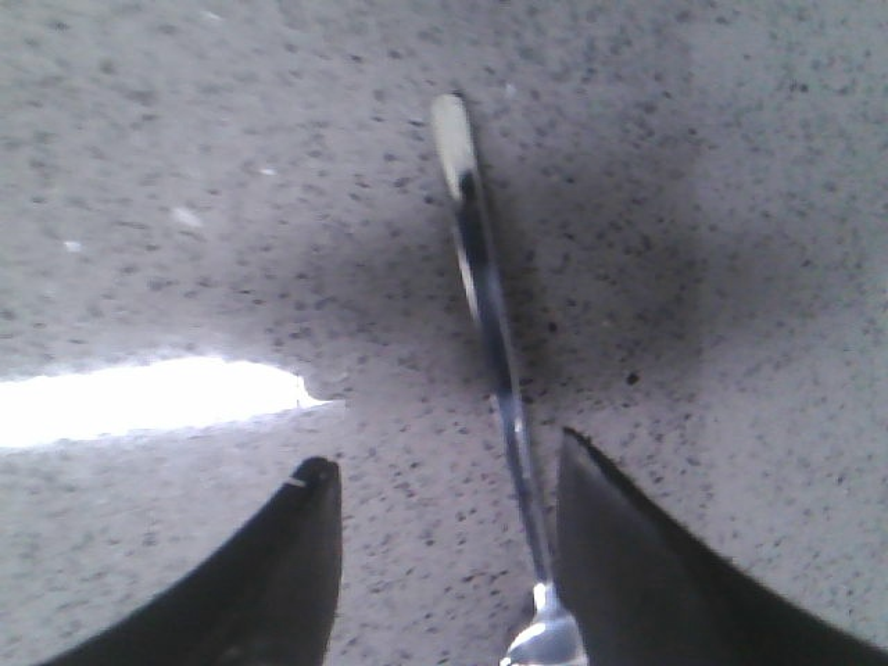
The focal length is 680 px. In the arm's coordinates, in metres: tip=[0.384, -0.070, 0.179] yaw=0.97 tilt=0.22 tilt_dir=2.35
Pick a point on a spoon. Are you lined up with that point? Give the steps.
Spoon: pixel (550, 641)
Spot straight below the gripper: (443, 398)
Gap right in the picture ≈ 0.030 m
Gap up in the picture ≈ -0.075 m
Picture right, in the arm's axes = (cos(yaw), sin(yaw)) = (cos(0.97), sin(0.97)) = (0.565, 0.825)
Picture up, in the arm's axes = (-sin(yaw), cos(yaw)) = (-0.825, 0.565)
Move = gap right × picture right + gap up × picture up = 0.030 × (0.565, 0.825) + (-0.075) × (-0.825, 0.565) = (0.079, -0.018) m
Target = tip + move = (0.384, -0.070) + (0.079, -0.018) = (0.463, -0.088) m
Distance to move = √(0.079² + (-0.018)²) = 0.081 m
Lined up (within 0.02 m)? 0.081 ≥ 0.02, so no
